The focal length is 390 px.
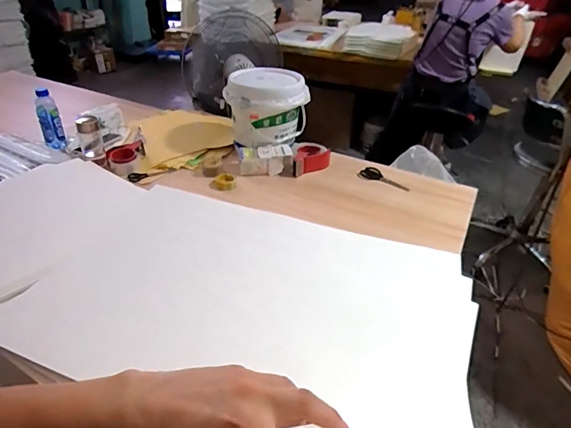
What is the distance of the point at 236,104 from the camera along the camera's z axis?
1.26 metres

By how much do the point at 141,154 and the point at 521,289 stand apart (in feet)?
6.03

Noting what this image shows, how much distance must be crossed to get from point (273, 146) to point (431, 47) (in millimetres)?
1231

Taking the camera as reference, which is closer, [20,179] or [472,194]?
[20,179]

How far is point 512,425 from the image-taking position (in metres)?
1.47

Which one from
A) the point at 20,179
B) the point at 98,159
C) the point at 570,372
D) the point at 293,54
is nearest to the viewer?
the point at 20,179

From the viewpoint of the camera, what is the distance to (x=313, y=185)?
1.25 meters

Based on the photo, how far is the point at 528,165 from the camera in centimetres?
200.1

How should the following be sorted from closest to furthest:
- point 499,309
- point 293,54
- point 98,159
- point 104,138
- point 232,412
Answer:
point 232,412 < point 98,159 < point 104,138 < point 499,309 < point 293,54

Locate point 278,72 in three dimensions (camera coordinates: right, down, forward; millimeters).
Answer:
(-28, -486, 1356)

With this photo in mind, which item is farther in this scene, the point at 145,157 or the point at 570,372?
the point at 570,372

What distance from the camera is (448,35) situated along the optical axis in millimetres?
2008

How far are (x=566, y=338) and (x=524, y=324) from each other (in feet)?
0.77

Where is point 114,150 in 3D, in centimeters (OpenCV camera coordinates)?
(-56.5, -21.0, 125.8)

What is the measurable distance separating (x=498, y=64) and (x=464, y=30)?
19.81 inches

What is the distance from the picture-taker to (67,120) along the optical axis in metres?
1.50

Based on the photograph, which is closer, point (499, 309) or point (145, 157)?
point (145, 157)

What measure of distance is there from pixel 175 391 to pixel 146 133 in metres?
1.42

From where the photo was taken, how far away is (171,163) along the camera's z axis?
50.76 inches

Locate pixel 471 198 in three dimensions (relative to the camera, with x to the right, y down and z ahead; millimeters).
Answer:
(544, -47, 1219)

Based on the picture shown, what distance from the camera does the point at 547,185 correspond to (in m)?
1.94

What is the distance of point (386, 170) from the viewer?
1330 millimetres

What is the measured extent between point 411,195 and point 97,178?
2.969 feet
